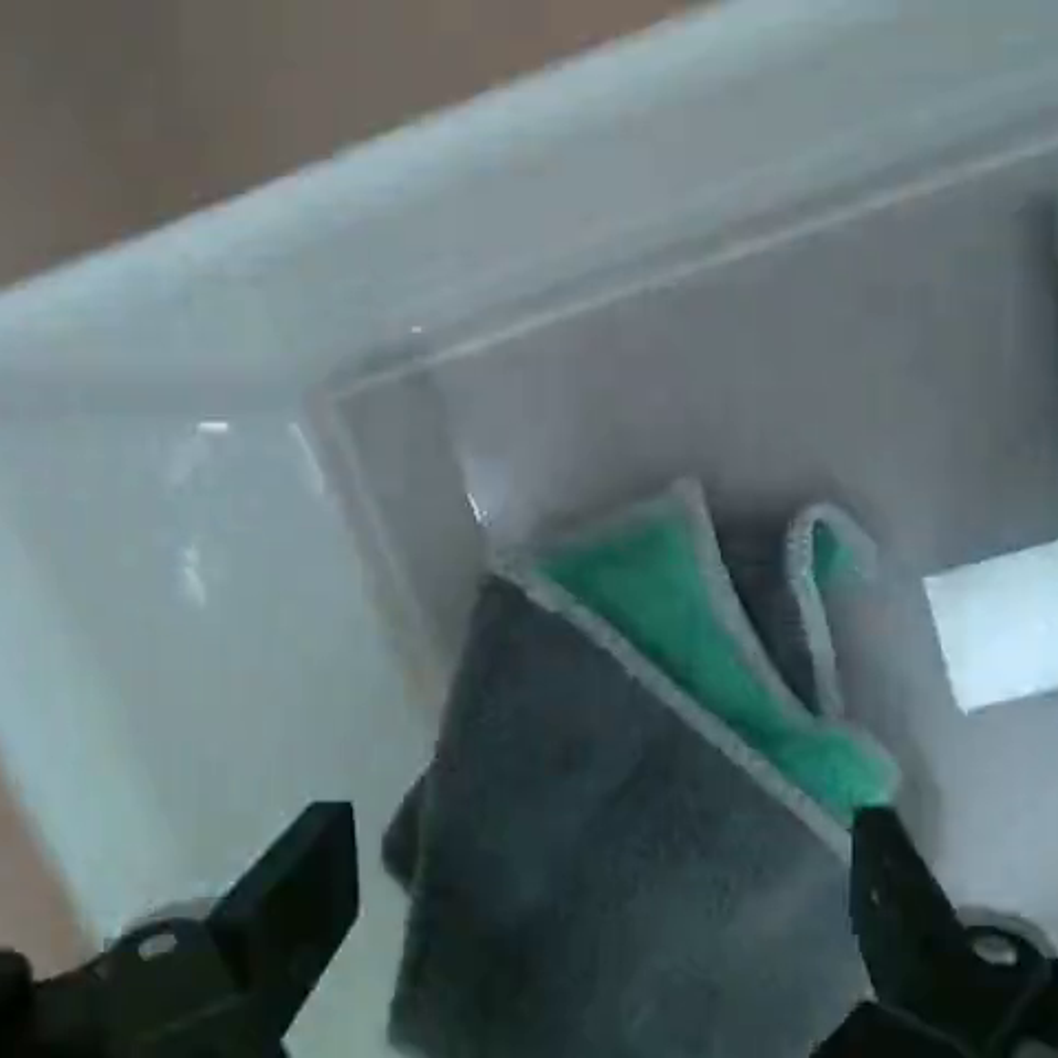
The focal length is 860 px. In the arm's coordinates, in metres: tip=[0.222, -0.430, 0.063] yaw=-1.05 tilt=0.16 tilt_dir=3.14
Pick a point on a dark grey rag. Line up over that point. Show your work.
Dark grey rag: pixel (627, 847)
Where the gripper would land: (618, 781)
Gap right in the image ≈ 0.002 m
Gap up in the image ≈ -0.013 m
Image right, in the arm's axes = (cos(yaw), sin(yaw)) = (cos(-1.05), sin(-1.05)) = (0.498, -0.867)
Image up, in the arm's axes = (-sin(yaw), cos(yaw)) = (0.867, 0.498)
Move = gap right * image right + gap up * image up = 0.002 * (0.498, -0.867) + (-0.013) * (0.867, 0.498) = (-0.010, -0.008) m
Goal = tip + move = (0.222, -0.430) + (-0.010, -0.008) = (0.212, -0.438) m
Distance to move = sqrt((-0.010)^2 + (-0.008)^2) = 0.013 m
Lined up to begin with (within 0.02 m)? 0.013 < 0.02, so yes
